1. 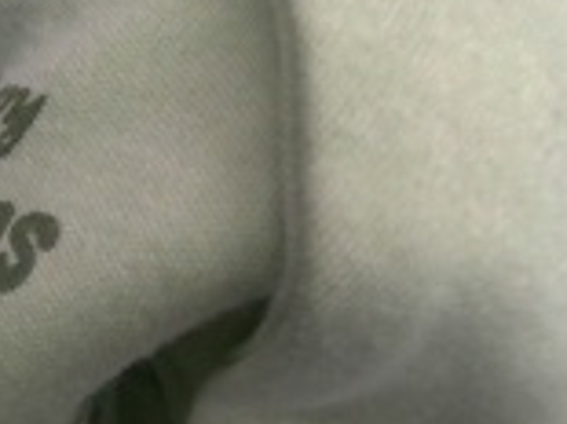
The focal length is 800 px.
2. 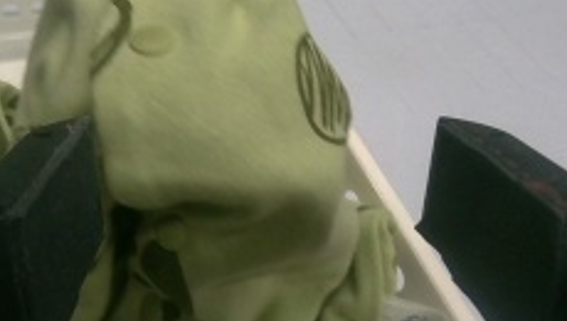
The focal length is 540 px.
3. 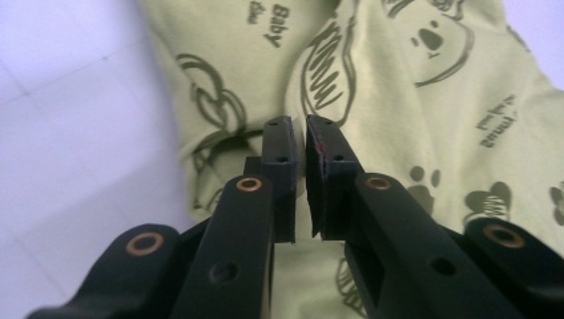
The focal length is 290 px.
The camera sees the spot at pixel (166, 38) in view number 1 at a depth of 0.07m.
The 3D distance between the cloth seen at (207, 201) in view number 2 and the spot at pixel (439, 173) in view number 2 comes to 0.05m.
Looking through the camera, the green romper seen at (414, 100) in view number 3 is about 0.14m away.
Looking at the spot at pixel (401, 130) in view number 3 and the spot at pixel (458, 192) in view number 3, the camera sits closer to the spot at pixel (401, 130) in view number 3.
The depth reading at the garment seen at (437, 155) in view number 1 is 0.06m.
